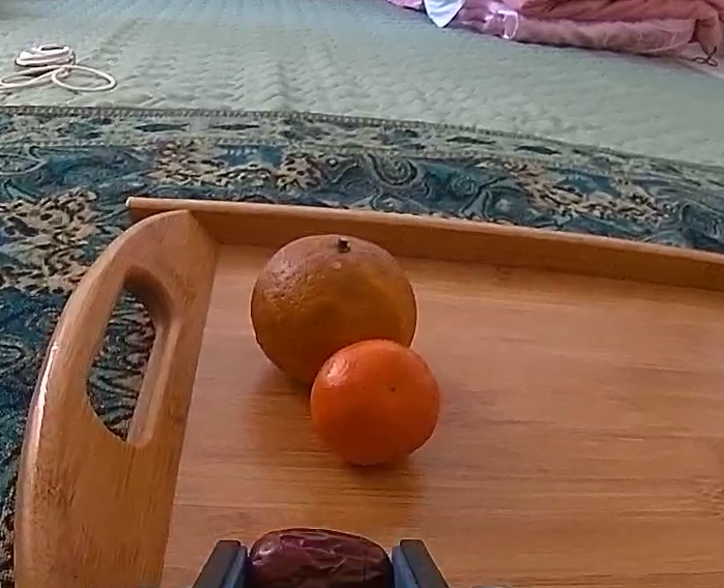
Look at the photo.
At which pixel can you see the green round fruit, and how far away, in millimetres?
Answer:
I can't spot any green round fruit.
Give the pixel coordinates of a dark red date.
Answer:
(x=319, y=576)
Is there a small orange in this image? Yes or no?
Answer:
yes
How far is point (x=129, y=278) from me, looking through this camera? Use millimetres. Reply in plain English.
Answer:
In this image, the depth of point (x=129, y=278) is roughly 258 millimeters.
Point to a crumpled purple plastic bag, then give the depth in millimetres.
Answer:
I can't answer that: there isn't a crumpled purple plastic bag in the photo.
Could you estimate how far the wooden tray seen at (x=640, y=550) is from the camera? Use millimetres. Reply in plain English.
Answer:
From where the picture was taken, the wooden tray seen at (x=640, y=550) is about 199 millimeters away.
